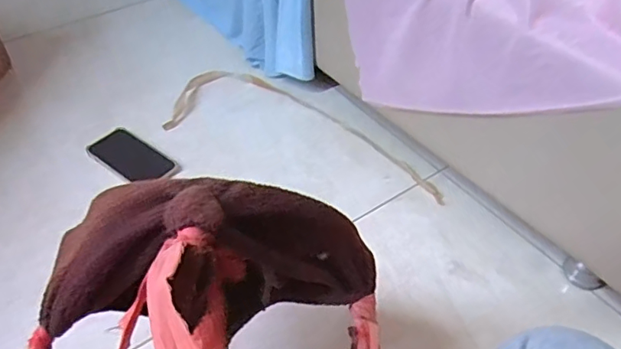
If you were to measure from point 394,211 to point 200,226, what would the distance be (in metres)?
0.499

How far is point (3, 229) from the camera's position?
772mm

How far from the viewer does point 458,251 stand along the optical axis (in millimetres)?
744

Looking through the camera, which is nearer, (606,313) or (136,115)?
(606,313)

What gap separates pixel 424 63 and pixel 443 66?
3.0 centimetres

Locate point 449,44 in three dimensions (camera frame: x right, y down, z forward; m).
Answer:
(0.172, -0.162, 0.658)

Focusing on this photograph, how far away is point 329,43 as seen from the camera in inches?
34.76

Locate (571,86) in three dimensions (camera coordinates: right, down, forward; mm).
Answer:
(278, -93, 564)

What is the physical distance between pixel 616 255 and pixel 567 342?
21.6cm

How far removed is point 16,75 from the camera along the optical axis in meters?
1.021

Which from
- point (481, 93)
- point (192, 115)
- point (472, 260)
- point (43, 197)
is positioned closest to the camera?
point (481, 93)

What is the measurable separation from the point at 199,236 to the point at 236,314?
0.237 meters

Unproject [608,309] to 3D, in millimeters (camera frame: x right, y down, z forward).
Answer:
(378, 171, 673)

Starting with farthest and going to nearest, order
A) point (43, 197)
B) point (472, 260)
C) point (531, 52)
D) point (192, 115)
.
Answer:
point (192, 115), point (43, 197), point (472, 260), point (531, 52)

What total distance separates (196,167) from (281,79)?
0.259 metres

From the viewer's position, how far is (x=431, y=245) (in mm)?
750

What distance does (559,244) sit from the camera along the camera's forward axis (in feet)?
2.186

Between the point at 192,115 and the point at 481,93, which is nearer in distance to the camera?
the point at 481,93

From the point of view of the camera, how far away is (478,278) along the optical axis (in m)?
0.711

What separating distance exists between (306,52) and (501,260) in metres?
0.474

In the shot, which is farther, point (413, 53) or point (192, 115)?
point (192, 115)

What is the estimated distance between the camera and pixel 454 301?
68.4 cm

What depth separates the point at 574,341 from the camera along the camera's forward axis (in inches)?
17.26
